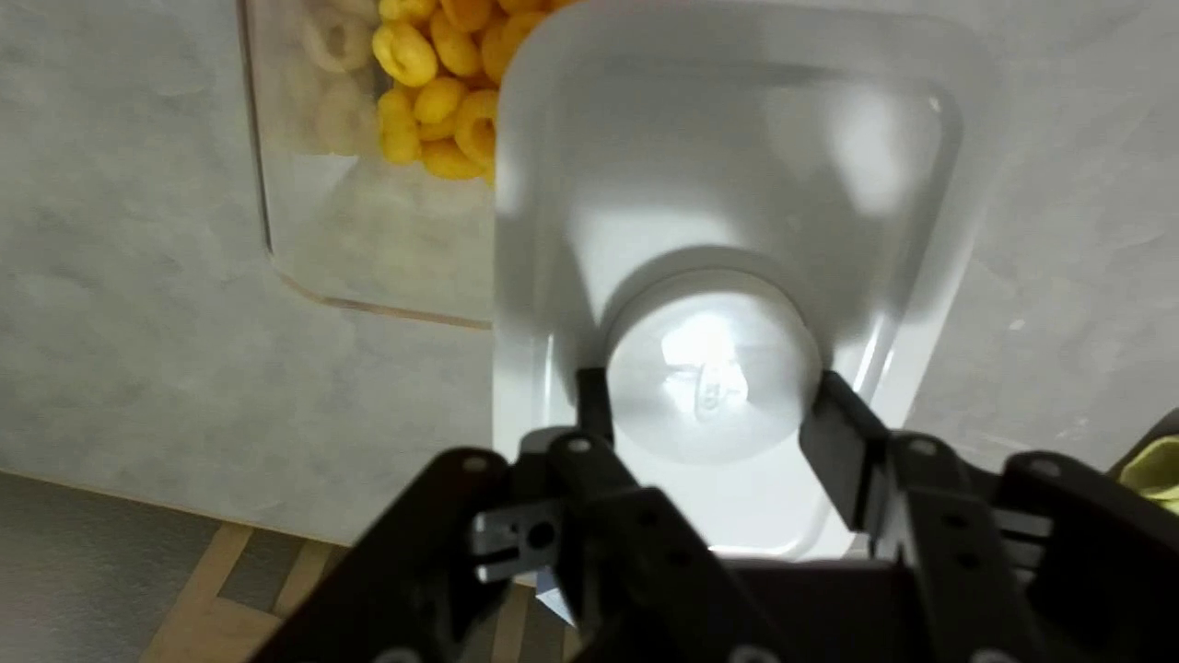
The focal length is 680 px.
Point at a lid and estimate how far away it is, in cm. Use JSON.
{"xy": [747, 157], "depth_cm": 15.3}
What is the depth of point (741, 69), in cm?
14.3
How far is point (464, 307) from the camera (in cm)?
43.9
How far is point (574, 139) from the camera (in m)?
0.149
